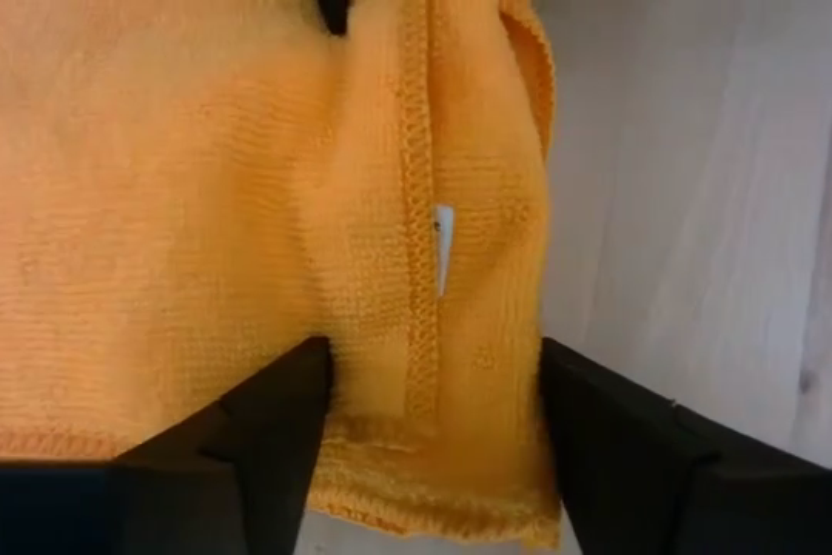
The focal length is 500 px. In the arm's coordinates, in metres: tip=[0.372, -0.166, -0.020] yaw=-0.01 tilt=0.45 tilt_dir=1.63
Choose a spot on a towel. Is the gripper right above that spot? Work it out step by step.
Towel: pixel (199, 182)
Going straight down, the gripper lands at: (426, 370)
Gap right in the image ≈ -0.046 m
Gap up in the image ≈ 0.039 m
Image right, in the arm's axes = (cos(yaw), sin(yaw)) = (cos(-0.01), sin(-0.01)) = (1.000, -0.010)
Image up, in the arm's axes = (-sin(yaw), cos(yaw)) = (0.010, 1.000)
Move = gap right × image right + gap up × image up = -0.046 × (1.000, -0.010) + 0.039 × (0.010, 1.000) = (-0.046, 0.039) m
Target = tip + move = (0.372, -0.166) + (-0.046, 0.039) = (0.326, -0.127) m
Distance to move = √((-0.046)² + 0.039²) = 0.060 m
Lined up (within 0.02 m)? 0.060 ≥ 0.02, so no
